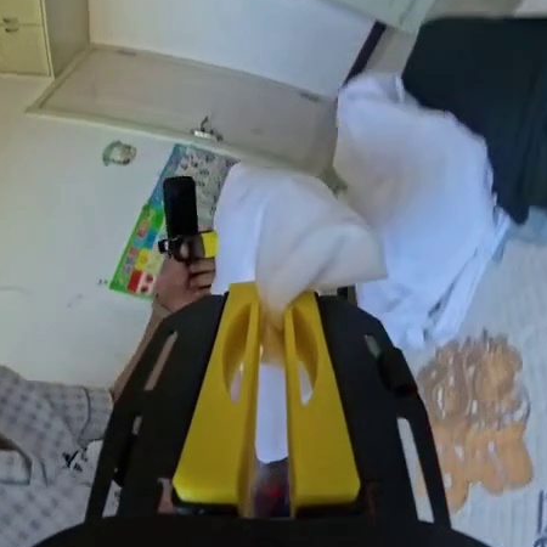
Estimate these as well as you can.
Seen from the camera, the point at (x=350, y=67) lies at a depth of 2.2 m.
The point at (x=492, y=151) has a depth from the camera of 0.3 m.
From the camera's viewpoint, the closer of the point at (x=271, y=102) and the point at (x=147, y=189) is the point at (x=147, y=189).
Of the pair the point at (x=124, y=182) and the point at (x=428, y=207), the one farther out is the point at (x=124, y=182).
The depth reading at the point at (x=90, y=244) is 1.5 m.
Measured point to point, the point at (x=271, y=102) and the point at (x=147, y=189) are 1.2 m apart.
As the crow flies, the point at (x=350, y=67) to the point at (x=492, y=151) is 2.4 m.
